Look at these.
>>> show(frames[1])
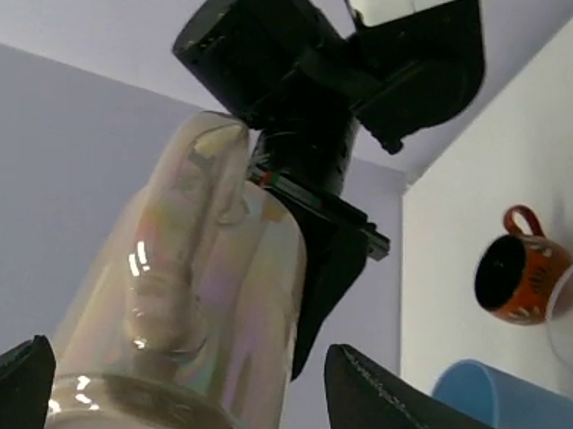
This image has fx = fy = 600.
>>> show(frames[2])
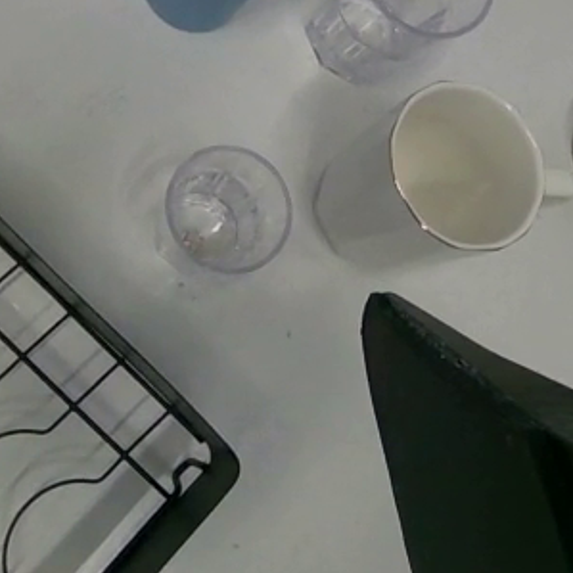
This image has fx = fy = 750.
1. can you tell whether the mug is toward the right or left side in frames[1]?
left
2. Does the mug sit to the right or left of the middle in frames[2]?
right
